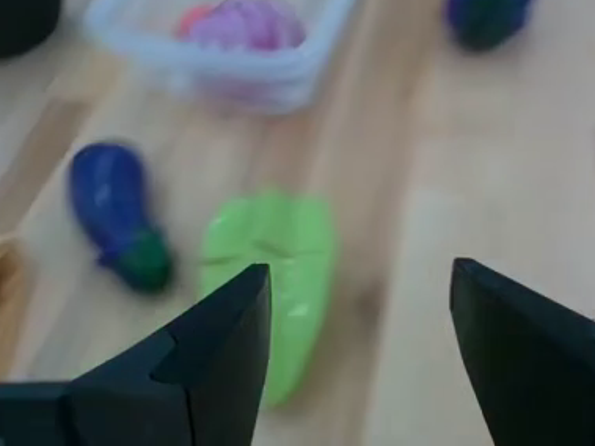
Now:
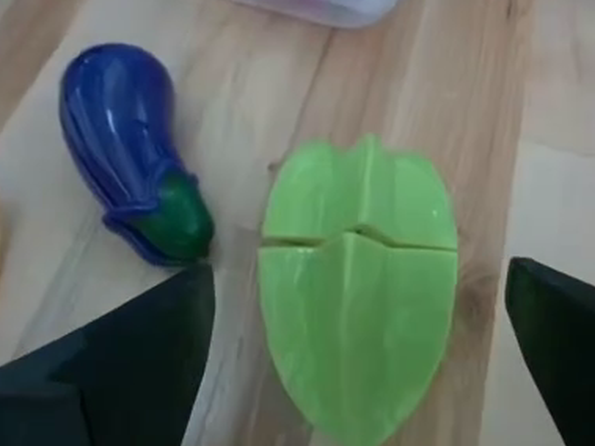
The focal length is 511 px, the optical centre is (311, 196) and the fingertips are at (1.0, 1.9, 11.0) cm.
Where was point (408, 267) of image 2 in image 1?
[294, 267]
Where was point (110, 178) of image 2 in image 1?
[103, 233]
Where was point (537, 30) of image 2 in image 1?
[427, 105]
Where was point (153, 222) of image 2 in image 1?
[129, 259]
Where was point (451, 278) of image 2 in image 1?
[325, 272]
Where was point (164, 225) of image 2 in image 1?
[136, 260]
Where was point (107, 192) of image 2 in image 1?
[100, 243]
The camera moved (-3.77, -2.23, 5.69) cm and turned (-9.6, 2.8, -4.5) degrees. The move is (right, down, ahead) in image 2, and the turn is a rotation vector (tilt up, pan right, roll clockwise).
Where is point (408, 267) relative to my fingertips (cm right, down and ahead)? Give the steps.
Match in image 1: (294, 267)
Lens distortion: small
With the camera's turn undone = (294, 267) rotated by (9.6, -2.8, 4.5) degrees = (267, 179)
Disparity in x = 267 - 408 = -141 px
Pixels from centre = 267 - 311 = -44 px
Depth = (focal length × move right - pixels from centre × move ahead) / disparity = (511 × (-3.77) - (-44) × 5.69) / (-141) = (-1926.47 - (-250.36)) / (-141) = -1676.11 / (-141) = 11.9 cm
Right of the camera = (x - centre x) × depth / focal length = (408 - 311) × 11.9 / 511 = 2.3 cm
Down from the camera = (y - centre y) × depth / focal length = (267 - 196) × 11.9 / 511 = 1.7 cm
From the fingertips = (right, down, depth) - fingertips = (2.3, 1.7, 11.9) - (1.0, 1.9, 11.0) = (1.3, -0.2, 0.9) cm
Between the fingers? maybe
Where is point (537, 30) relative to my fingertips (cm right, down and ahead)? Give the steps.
Match in image 1: (427, 105)
Lens distortion: small
With the camera's turn undone = (427, 105) rotated by (9.6, -2.8, 4.5) degrees = (416, 24)
Disparity in x = 416 - 537 = -121 px
Pixels from centre = 416 - 311 = 105 px
Depth = (focal length × move right - pixels from centre × move ahead) / disparity = (511 × (-3.77) - 105 × 5.69) / (-121) = (-1926.47 - 597.45) / (-121) = -2523.92 / (-121) = 20.9 cm
Right of the camera ≈ 9.4 cm
Down from the camera ≈ -6.8 cm
From the fingertips = (right, down, depth) - fingertips = (9.4, -6.8, 20.9) - (1.0, 1.9, 11.0) = (8.4, -8.7, 9.9) cm
Between the fingers? no
